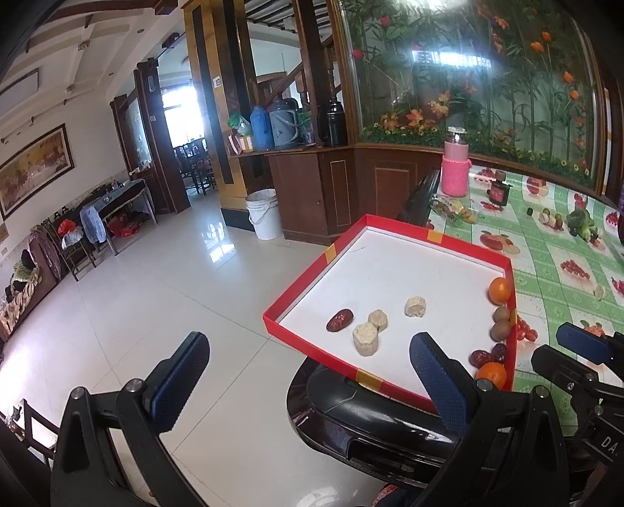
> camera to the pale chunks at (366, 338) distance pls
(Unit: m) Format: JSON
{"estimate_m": 0.21}
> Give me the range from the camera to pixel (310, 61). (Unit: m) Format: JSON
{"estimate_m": 1.16}
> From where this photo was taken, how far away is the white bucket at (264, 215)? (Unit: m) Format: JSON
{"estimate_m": 1.90}
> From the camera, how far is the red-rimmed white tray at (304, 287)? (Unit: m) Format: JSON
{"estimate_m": 0.29}
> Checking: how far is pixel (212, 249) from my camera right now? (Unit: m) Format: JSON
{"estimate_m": 2.05}
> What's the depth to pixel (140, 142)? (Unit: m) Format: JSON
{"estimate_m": 2.92}
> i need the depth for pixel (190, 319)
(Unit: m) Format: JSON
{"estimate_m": 1.35}
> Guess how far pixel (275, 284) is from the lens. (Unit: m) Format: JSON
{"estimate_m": 1.53}
